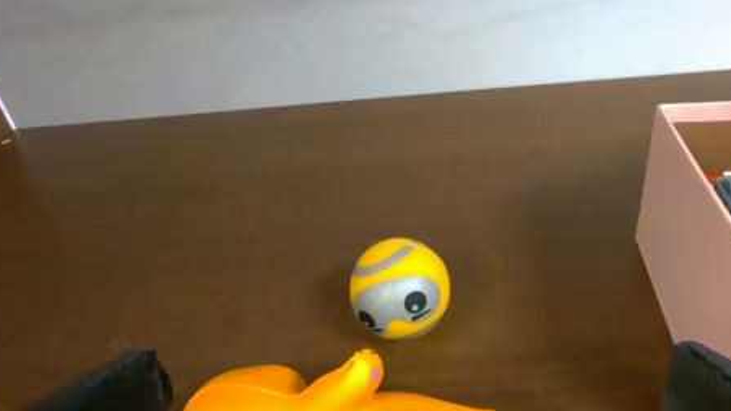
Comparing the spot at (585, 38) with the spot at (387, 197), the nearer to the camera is the spot at (387, 197).
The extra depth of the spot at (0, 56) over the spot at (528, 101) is 0.102 m.
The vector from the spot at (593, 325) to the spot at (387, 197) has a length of 0.203 m.
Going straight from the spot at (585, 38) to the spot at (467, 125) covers 0.168 m.
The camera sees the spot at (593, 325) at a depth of 0.299 m.
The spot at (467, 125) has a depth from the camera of 0.526 m.
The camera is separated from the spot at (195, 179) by 0.534 m.
